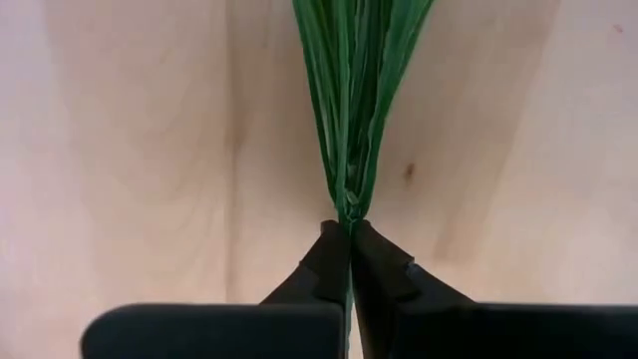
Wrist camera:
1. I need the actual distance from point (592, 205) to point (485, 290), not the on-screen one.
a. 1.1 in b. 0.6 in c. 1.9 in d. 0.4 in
c
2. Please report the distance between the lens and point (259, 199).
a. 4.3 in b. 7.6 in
a
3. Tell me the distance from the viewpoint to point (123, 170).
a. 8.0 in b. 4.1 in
b
